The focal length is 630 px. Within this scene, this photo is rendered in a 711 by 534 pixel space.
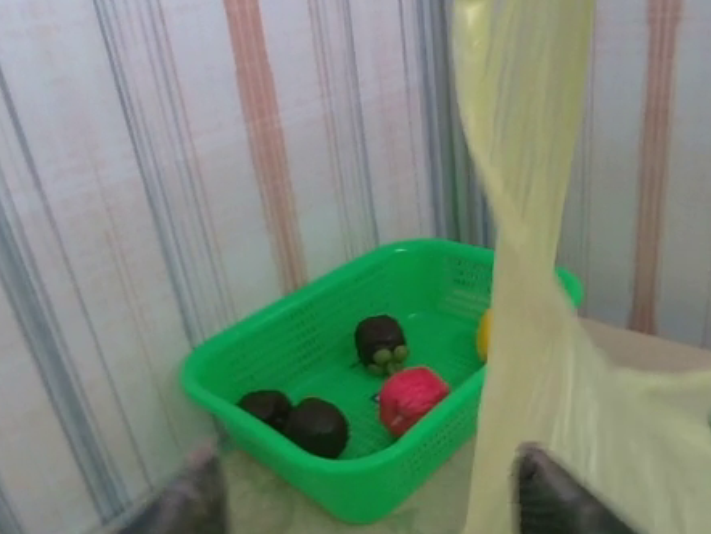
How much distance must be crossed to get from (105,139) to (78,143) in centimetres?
2.3

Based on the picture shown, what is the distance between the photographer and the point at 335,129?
2.333 ft

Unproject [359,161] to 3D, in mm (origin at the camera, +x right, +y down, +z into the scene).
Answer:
(5, -126, 750)

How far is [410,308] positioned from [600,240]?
251mm

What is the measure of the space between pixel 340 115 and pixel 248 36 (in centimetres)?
14.7

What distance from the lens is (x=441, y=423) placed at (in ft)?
1.613

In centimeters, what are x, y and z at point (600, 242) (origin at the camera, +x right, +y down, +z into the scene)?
(30.6, -3.1, 77.8)

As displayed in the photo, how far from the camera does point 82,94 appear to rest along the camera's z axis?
0.503m

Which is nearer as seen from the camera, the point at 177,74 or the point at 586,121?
the point at 177,74

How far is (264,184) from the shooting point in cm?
65.5

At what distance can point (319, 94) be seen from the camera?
684 millimetres

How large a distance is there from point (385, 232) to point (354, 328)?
0.137 meters

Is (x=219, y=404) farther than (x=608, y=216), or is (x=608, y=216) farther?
(x=608, y=216)

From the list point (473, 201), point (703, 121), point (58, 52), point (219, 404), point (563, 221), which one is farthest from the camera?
point (473, 201)

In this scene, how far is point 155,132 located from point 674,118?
0.532m

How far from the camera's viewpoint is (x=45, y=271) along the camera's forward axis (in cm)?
50.7

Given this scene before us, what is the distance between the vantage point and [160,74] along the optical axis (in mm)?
547

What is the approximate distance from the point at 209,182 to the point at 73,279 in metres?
0.155

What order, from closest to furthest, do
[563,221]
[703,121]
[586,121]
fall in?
[703,121], [586,121], [563,221]

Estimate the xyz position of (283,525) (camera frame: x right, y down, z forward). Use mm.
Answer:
(-61, 219, 531)

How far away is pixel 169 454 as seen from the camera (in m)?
0.629

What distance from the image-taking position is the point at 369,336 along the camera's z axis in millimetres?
689

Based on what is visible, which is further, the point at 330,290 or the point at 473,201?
the point at 473,201
